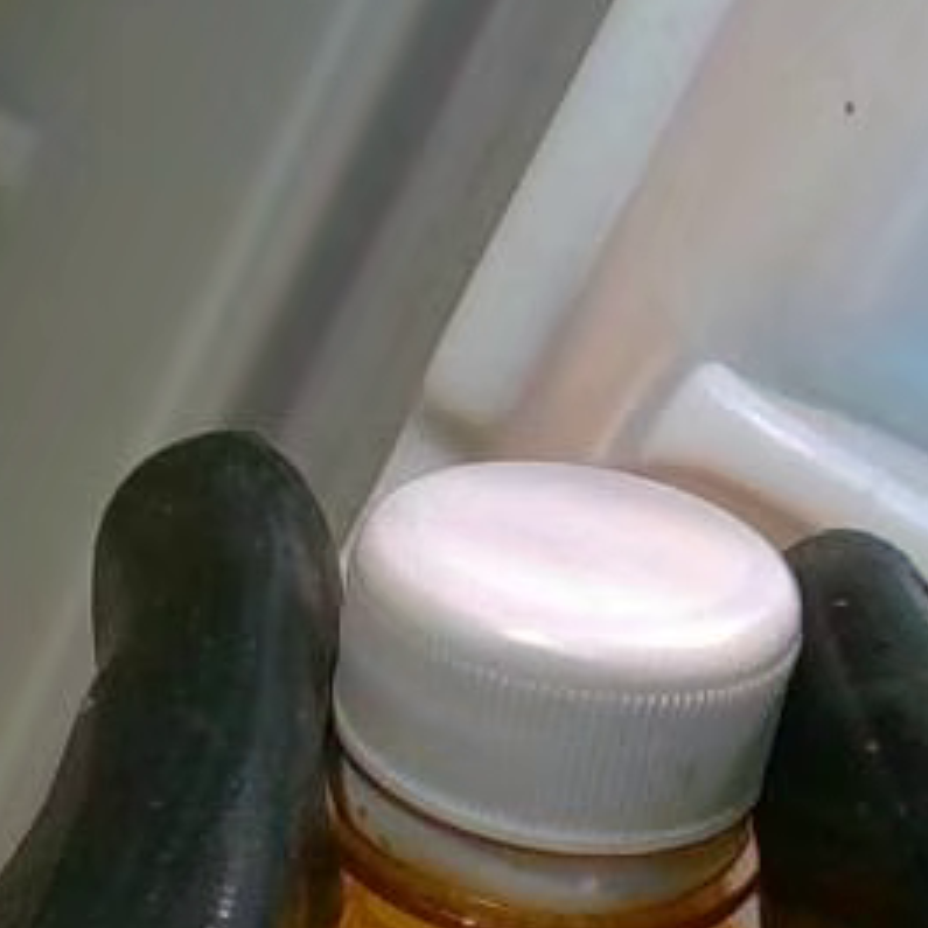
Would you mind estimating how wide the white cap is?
1.0 inches

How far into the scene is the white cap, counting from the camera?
3.0 inches

